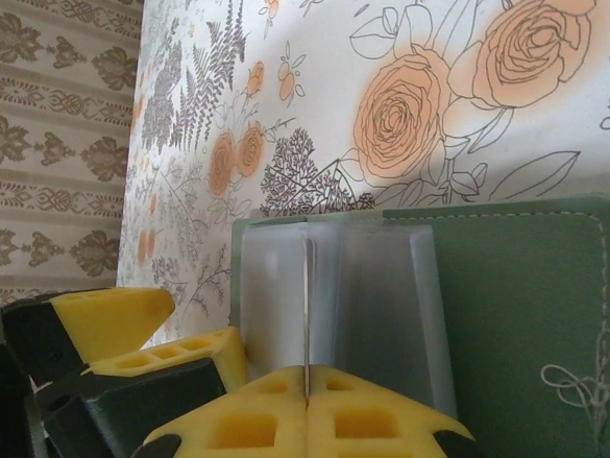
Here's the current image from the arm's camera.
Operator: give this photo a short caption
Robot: yellow gripper over a green holder
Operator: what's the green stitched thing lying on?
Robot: it's lying on a surface printed with flowers.
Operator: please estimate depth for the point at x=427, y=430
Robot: 6.3 cm
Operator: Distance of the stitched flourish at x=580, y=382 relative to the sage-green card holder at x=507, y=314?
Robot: 1.8 cm
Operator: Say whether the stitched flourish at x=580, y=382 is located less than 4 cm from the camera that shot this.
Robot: No
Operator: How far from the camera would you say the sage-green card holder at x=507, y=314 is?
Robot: 8.8 cm
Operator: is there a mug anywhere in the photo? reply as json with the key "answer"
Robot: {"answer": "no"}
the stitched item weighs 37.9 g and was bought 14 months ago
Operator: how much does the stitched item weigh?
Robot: 37.9 g
